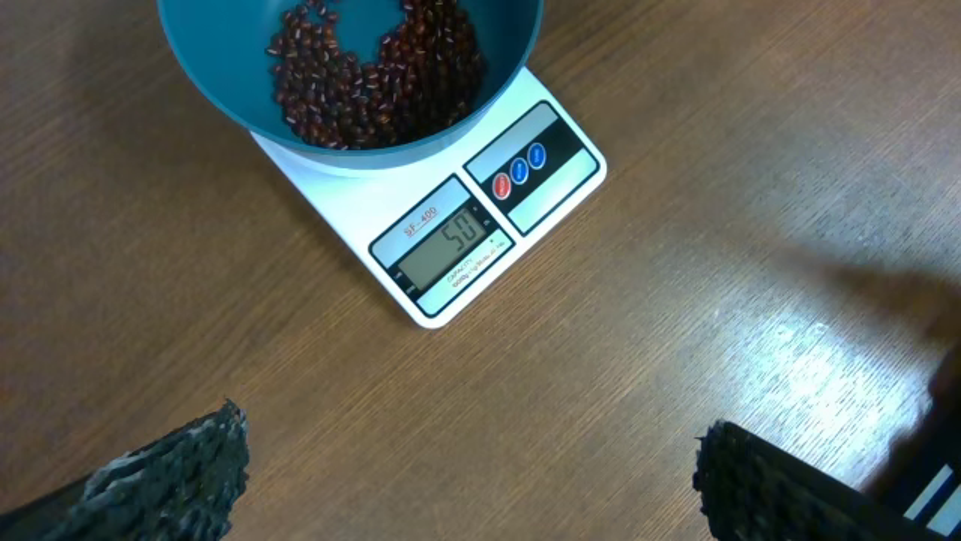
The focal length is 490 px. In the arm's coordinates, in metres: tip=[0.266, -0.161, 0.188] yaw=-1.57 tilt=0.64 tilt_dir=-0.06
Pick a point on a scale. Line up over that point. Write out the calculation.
Scale: pixel (439, 218)
Where the gripper would land: (463, 388)
Error right in the image: about -0.016 m
Error up in the image: about 0.098 m
Image right, in the arm's axes = (cos(yaw), sin(yaw)) = (cos(-1.57), sin(-1.57)) = (0.001, -1.000)
Image up, in the arm's axes = (-sin(yaw), cos(yaw)) = (1.000, 0.001)
Move = error right * image right + error up * image up = -0.016 * (0.001, -1.000) + 0.098 * (1.000, 0.001) = (0.098, 0.016) m
New position = tip + move = (0.266, -0.161) + (0.098, 0.016) = (0.364, -0.145) m
Length of the move = sqrt(0.098^2 + 0.016^2) = 0.099 m
Already lined up (within 0.02 m)? 0.099 >= 0.02, so no
